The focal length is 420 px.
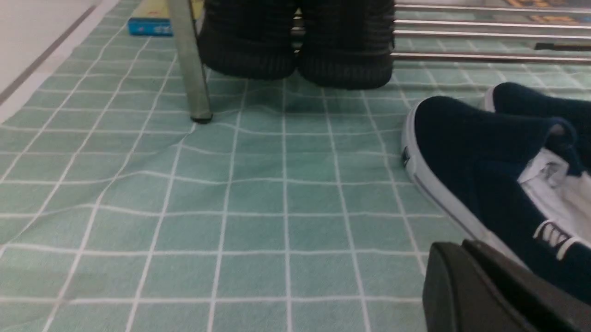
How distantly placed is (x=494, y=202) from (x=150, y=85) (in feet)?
1.337

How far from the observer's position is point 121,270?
0.303 metres

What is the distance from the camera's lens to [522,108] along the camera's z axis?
41.1 centimetres

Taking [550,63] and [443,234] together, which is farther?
[550,63]

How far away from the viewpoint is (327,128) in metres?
0.456

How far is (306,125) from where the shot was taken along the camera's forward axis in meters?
0.460

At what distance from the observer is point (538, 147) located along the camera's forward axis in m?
0.317

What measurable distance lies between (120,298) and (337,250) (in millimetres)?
159

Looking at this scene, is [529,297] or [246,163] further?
[246,163]

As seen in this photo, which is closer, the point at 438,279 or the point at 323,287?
the point at 438,279

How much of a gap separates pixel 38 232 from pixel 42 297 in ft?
0.200

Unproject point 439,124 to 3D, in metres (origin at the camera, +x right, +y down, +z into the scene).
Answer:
(0.126, -0.042, 0.375)

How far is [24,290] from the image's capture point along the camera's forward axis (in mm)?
285

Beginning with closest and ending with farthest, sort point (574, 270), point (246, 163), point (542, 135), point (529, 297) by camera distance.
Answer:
point (529, 297) → point (574, 270) → point (542, 135) → point (246, 163)

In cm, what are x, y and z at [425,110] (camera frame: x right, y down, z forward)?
(11.8, -5.7, 39.2)

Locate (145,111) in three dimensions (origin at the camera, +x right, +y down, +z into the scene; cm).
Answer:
(-17.1, -6.7, 46.8)

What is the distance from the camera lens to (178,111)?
1.544 ft

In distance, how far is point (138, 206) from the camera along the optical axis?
35.2 centimetres

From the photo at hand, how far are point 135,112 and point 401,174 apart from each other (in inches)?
11.65

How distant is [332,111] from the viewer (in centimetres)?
48.5

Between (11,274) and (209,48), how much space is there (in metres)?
0.235

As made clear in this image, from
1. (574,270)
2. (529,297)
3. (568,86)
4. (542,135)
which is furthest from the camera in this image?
(568,86)

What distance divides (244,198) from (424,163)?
0.163 m
